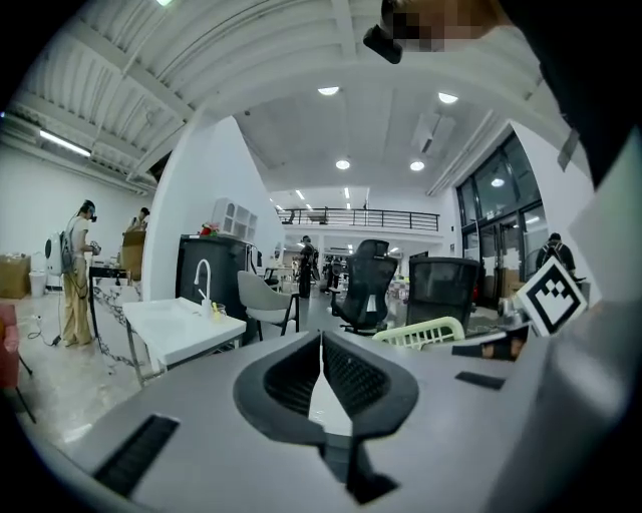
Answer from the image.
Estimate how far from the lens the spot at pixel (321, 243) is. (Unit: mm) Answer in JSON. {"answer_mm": 6512}
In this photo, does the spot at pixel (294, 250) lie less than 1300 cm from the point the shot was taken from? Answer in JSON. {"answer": true}
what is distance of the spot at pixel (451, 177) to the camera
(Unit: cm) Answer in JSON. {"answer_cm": 429.2}
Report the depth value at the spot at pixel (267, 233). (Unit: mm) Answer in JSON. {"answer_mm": 4083}
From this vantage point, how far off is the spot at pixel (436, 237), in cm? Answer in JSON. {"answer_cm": 557.4}
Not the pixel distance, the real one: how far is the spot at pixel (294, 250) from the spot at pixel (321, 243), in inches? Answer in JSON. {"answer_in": 56.6}
